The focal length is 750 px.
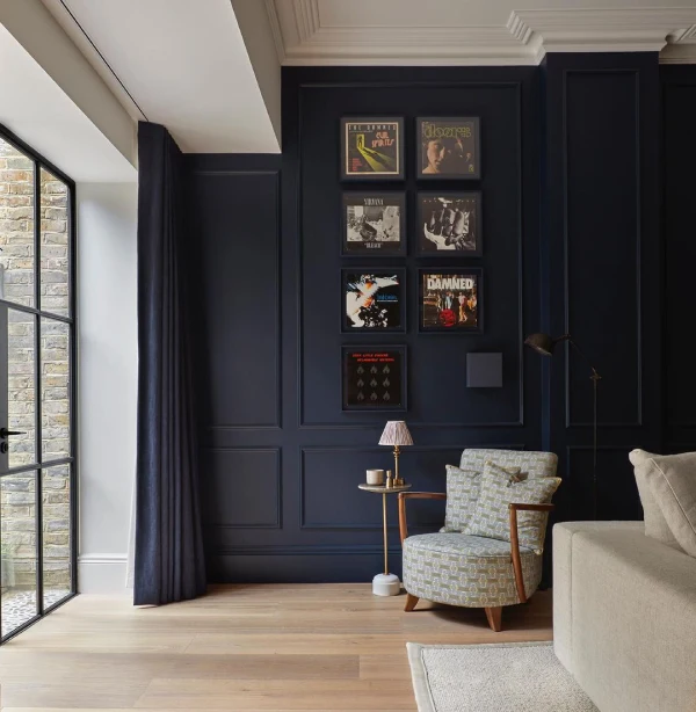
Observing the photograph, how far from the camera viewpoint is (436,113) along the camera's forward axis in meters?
4.73

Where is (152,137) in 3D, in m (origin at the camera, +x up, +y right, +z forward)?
(1.25, -1.12, 4.28)

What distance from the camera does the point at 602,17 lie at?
4.38 meters

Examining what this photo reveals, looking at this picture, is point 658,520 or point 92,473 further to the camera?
point 92,473

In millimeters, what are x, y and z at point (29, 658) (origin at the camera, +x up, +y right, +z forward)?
(-1358, -1431, 3352)

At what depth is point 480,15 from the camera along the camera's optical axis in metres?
4.37

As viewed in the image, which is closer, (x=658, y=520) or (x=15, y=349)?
(x=658, y=520)

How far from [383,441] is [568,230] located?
171 centimetres

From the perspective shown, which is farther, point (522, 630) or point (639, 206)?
point (639, 206)

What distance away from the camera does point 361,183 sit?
474 cm

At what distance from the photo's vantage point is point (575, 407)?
4.50 meters

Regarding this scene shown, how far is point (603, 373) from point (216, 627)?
2.65 meters

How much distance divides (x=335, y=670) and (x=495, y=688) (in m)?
0.68

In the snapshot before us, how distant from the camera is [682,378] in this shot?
4.63 meters

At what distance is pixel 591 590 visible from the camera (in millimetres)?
2588

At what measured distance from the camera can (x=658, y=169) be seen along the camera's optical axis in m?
4.55

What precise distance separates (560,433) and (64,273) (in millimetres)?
3106

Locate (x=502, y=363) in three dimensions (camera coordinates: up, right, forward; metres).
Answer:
(-0.05, 0.97, 4.66)

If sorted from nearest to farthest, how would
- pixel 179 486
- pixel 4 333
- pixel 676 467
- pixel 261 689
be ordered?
pixel 676 467 < pixel 261 689 < pixel 4 333 < pixel 179 486

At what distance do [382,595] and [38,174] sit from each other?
120 inches

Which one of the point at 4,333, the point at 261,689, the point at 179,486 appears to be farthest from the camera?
the point at 179,486

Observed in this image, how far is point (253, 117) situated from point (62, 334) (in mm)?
1676

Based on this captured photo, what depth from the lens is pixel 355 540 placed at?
468cm
